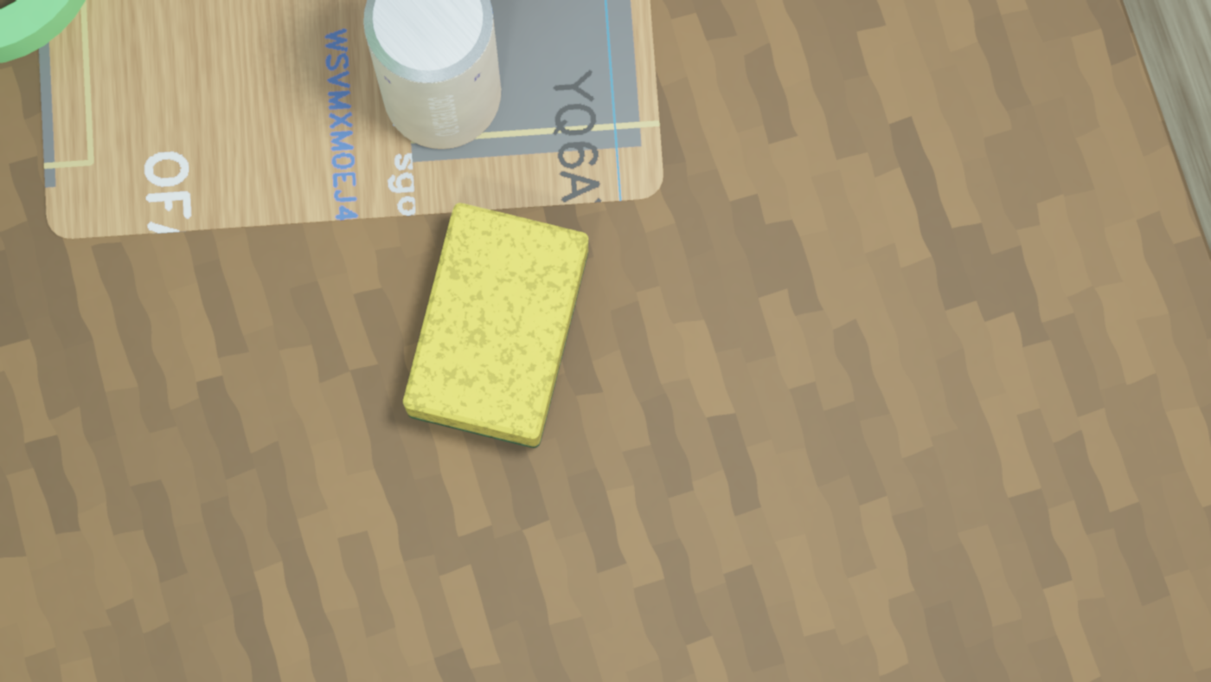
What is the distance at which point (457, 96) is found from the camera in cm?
135.6

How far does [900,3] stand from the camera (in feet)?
4.802

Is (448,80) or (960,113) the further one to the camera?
(960,113)

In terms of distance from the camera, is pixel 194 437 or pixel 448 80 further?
pixel 194 437

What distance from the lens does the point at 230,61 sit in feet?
4.778

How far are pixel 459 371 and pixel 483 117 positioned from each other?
11.5cm

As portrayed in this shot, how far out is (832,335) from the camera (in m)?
1.439

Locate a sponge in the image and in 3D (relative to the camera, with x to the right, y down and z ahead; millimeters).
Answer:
(496,325), at (-47, -7, 1403)

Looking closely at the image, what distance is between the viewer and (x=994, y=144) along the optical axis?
145.4cm

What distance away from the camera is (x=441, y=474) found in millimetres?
1429

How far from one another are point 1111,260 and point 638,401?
22.1 cm

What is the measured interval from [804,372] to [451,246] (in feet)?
0.551

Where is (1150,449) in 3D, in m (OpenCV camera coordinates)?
(0.242, 0.048, 1.432)

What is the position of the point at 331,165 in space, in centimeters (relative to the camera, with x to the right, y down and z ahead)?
(-12.3, -7.9, 144.9)

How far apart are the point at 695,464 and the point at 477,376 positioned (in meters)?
0.108

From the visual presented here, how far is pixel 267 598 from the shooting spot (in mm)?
1420

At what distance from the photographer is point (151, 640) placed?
1.417m
